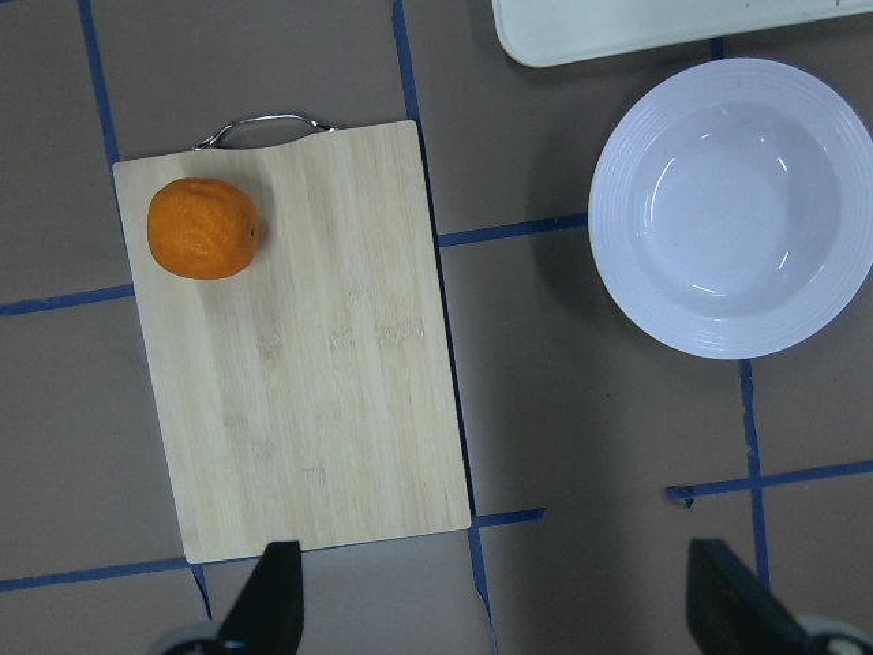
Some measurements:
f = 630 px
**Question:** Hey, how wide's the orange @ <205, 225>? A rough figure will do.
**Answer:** 8 cm.

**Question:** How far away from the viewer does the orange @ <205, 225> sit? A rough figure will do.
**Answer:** 44 cm.

